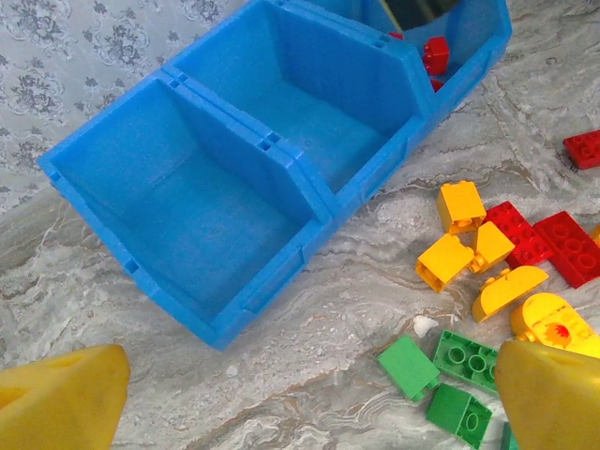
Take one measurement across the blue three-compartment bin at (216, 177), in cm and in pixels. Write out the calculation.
True size ~ 24.6 cm
Edge pixels: (212, 31), (372, 195)
Apparent size = sqrt((372 - 212)**2 + (195 - 31)**2) = 229 px
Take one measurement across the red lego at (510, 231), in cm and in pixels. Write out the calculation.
True size ~ 6.1 cm
Edge pixels: (493, 208), (535, 264)
Apparent size = sqrt((535 - 493)**2 + (264 - 208)**2) = 70 px
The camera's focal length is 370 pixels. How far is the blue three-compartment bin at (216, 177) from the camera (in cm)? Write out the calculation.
Distance from the camera = focal length * true size / apparent size = 370 * 24.6 / 229 = 39.7 cm
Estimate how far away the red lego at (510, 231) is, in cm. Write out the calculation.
Distance from the camera = focal length * true size / apparent size = 370 * 6.1 / 70 = 32.2 cm
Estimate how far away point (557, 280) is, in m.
0.329
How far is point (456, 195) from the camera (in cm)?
35.1
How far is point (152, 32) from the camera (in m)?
0.447
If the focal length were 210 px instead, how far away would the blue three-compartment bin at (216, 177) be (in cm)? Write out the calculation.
Distance from the camera = focal length * true size / apparent size = 210 * 24.6 / 229 = 22.6 cm
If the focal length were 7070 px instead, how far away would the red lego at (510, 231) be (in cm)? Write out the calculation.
Distance from the camera = focal length * true size / apparent size = 7070 * 6.1 / 70 = 616.1 cm
